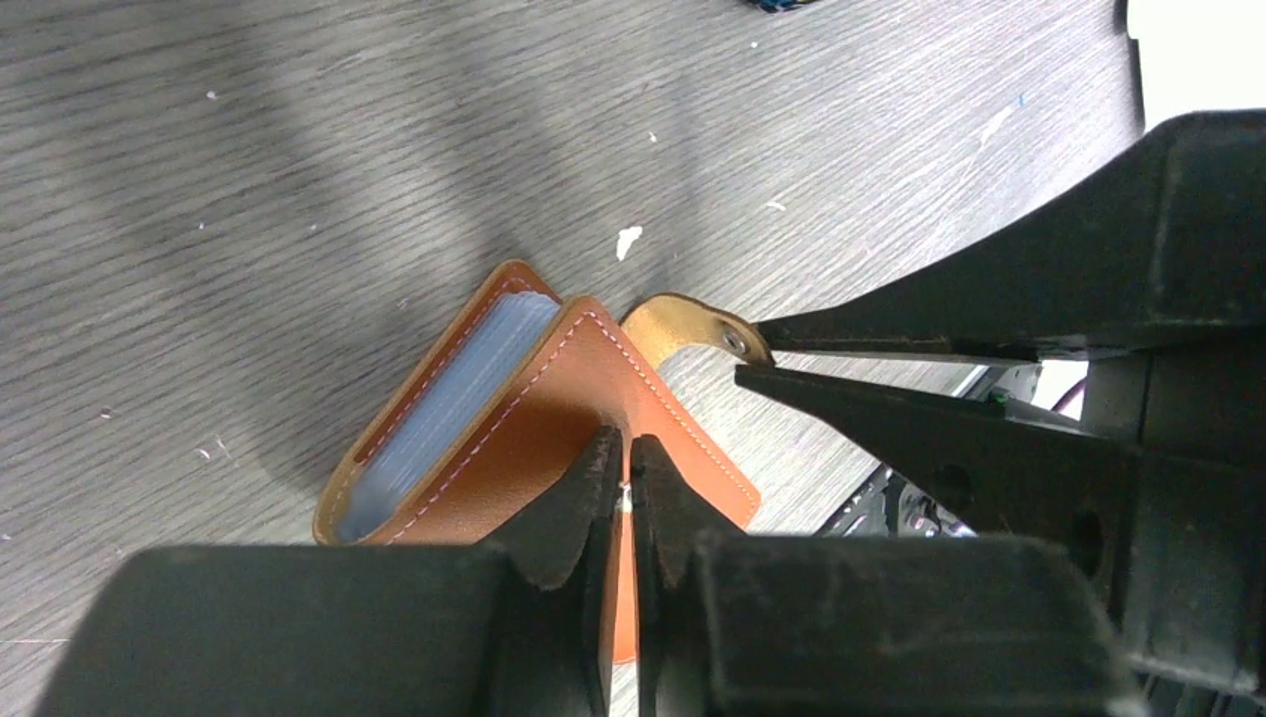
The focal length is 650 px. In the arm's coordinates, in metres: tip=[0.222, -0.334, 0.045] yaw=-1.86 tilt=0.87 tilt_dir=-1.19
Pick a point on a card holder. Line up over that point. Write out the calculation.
Card holder: pixel (574, 396)
Spot straight below the gripper: (543, 398)
Error right in the image ≈ -0.013 m, after correcting for the viewing angle (in raw pixels, the point is right of the landing spot)
Error up in the image ≈ 0.015 m
Image right, in the arm's axes = (cos(yaw), sin(yaw)) = (cos(-1.86), sin(-1.86)) = (-0.285, -0.958)
Image up, in the arm's axes = (-sin(yaw), cos(yaw)) = (0.958, -0.285)
Move = error right × image right + error up × image up = -0.013 × (-0.285, -0.958) + 0.015 × (0.958, -0.285) = (0.018, 0.008) m
Target = tip + move = (0.222, -0.334) + (0.018, 0.008) = (0.240, -0.326) m
Distance to move = √(0.018² + 0.008²) = 0.01970 m
Lined up before the move (within 0.02 m)? 0.01970 < 0.02, so yes
